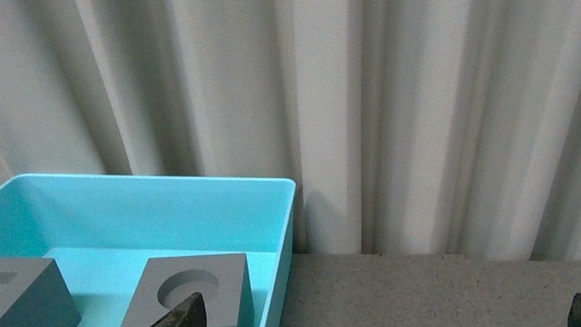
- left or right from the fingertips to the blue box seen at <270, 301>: Left
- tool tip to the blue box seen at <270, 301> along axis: 7.3 inches
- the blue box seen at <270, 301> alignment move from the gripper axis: Left by 2.6 inches and down by 6.6 inches
